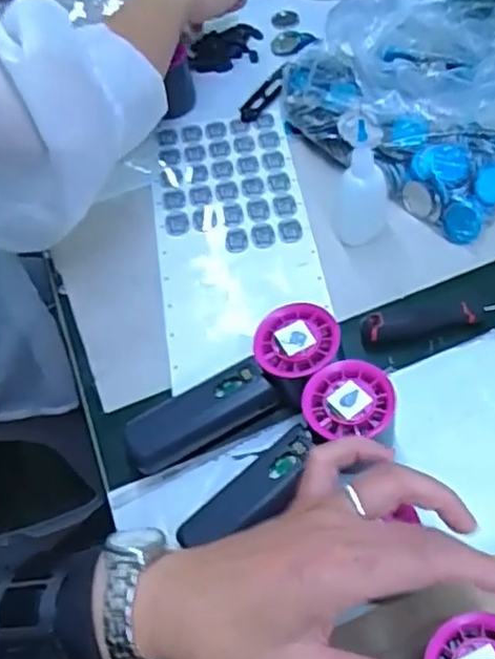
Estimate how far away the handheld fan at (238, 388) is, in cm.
43.9
